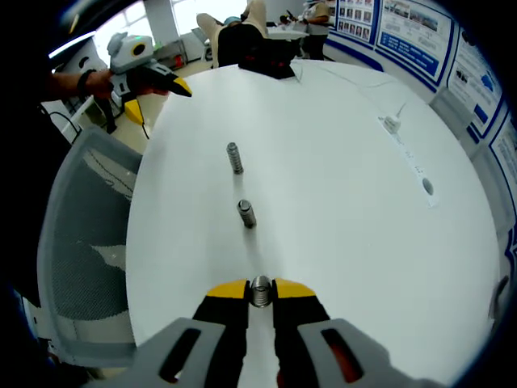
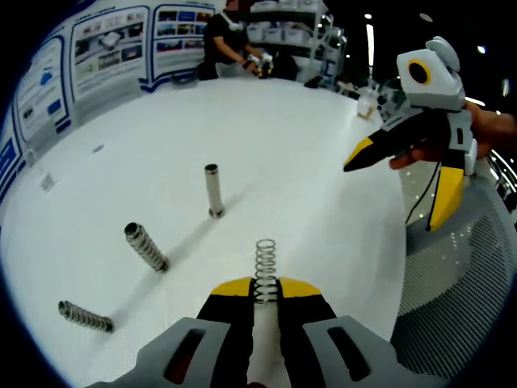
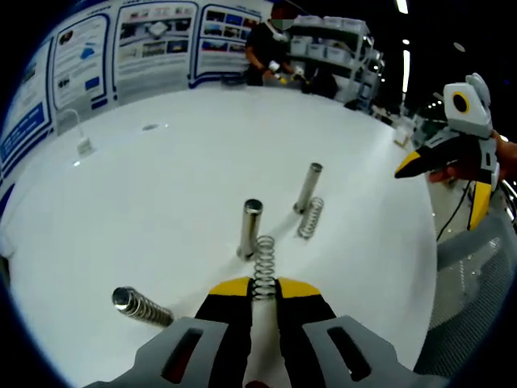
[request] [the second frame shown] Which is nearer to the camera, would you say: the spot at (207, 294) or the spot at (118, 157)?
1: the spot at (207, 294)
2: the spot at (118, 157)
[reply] 1
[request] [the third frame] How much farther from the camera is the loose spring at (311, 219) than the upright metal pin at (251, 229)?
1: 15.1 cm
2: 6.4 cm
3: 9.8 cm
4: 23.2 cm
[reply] 2
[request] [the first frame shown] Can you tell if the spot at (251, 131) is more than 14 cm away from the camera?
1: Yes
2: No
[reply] 1
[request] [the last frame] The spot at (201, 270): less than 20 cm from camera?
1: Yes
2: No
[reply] 1
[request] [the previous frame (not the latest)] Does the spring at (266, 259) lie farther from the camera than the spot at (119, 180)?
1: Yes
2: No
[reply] 2
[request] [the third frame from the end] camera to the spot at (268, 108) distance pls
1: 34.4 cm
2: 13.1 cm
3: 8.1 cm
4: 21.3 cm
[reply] 1
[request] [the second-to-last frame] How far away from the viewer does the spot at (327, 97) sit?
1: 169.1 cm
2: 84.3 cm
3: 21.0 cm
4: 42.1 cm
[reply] 2
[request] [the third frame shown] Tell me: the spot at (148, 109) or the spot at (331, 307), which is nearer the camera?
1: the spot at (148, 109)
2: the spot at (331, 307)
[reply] 2
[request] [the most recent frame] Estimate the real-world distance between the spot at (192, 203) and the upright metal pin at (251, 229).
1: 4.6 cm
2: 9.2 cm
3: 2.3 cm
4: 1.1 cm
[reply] 2
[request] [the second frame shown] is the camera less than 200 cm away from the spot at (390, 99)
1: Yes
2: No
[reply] 2
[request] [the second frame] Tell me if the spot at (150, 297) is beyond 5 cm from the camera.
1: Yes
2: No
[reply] 1
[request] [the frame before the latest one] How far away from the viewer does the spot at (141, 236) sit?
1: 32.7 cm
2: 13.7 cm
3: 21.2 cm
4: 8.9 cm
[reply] 4
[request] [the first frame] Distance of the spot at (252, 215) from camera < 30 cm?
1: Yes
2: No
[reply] 1
